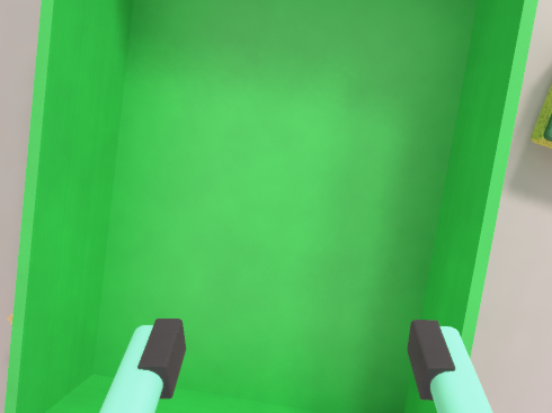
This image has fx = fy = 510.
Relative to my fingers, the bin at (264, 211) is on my left.
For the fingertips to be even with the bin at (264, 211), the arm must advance 0.165 meters.
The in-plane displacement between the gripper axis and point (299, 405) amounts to 0.001 meters to the right and 0.154 meters down.
